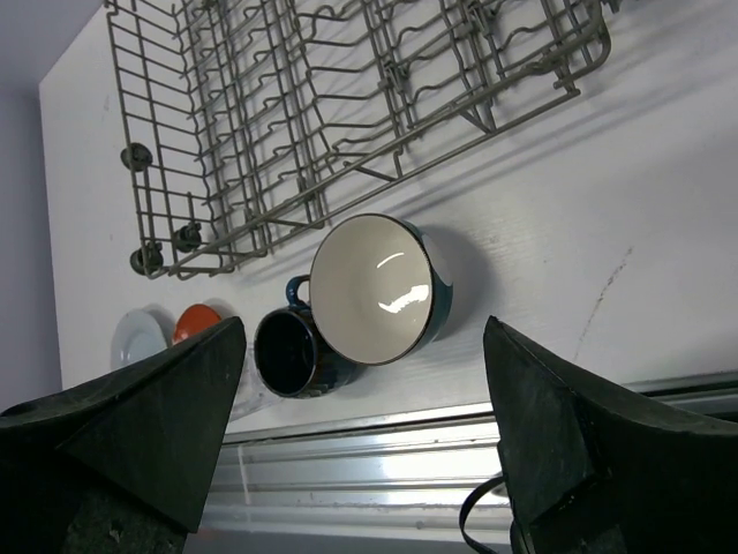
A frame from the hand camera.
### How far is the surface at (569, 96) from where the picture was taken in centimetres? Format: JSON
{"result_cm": 31.3}

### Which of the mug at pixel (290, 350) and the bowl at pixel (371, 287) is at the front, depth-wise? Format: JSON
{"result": "bowl"}

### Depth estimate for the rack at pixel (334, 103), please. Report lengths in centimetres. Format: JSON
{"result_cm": 43.6}

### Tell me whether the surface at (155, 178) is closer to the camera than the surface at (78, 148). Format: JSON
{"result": true}

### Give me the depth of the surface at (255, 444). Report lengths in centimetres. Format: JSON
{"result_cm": 48.6}

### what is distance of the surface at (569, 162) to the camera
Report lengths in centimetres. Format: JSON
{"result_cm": 31.5}

